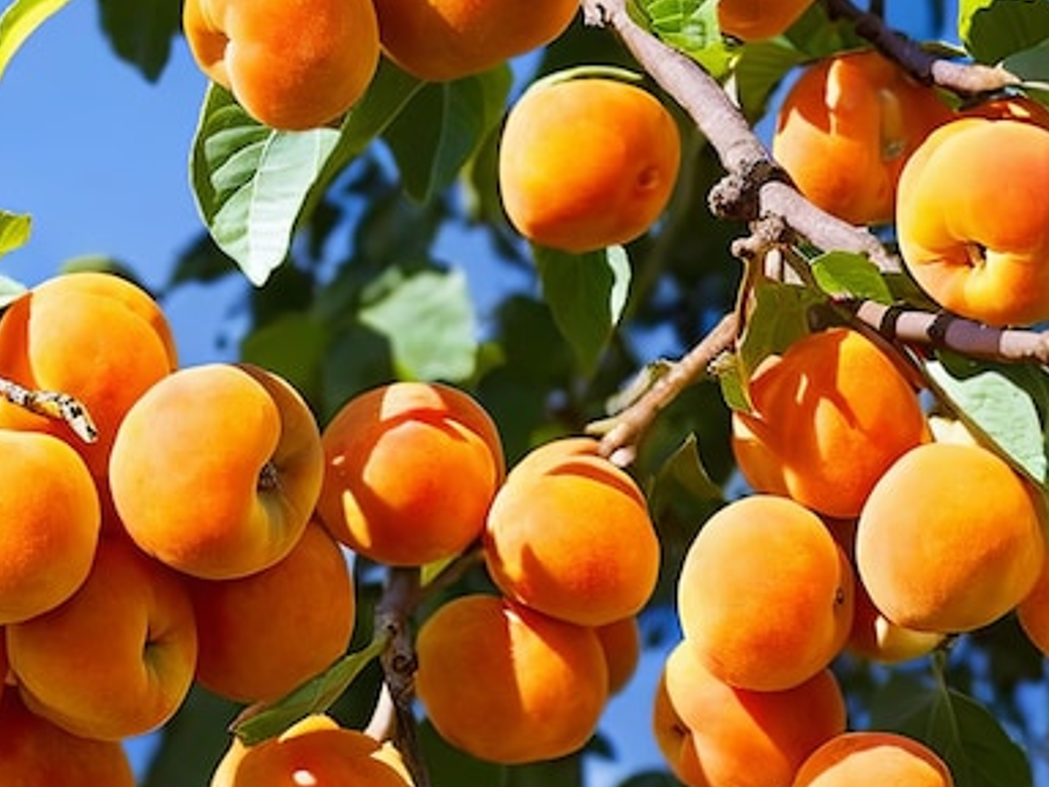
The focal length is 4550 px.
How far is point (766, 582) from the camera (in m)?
1.124
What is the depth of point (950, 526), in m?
1.097
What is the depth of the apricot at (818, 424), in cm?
112.1
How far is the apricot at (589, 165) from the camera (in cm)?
120.1
